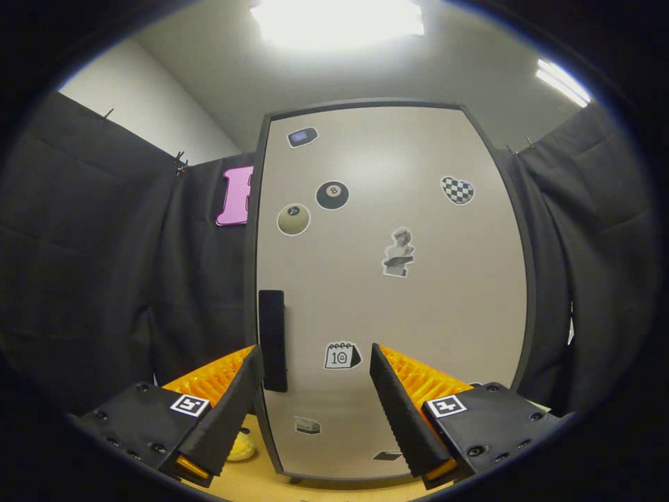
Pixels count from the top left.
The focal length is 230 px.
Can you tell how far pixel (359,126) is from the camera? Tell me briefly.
It's roughly 30.8 centimeters from the lens.
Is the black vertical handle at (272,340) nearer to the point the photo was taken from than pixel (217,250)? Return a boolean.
True
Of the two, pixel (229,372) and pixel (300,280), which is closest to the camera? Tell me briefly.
The closer one is pixel (229,372).
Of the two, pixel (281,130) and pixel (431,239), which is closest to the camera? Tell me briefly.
Pixel (431,239) is in front.
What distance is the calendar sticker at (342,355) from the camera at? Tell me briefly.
The camera is 23.7 centimeters from the calendar sticker at (342,355).
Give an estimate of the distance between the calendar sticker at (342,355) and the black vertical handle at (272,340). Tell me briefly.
About 8.5 centimeters, straight-line.
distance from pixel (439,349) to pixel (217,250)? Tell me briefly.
That's roughly 78.7 centimeters.
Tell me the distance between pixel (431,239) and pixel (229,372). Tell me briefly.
Around 25.2 centimeters.
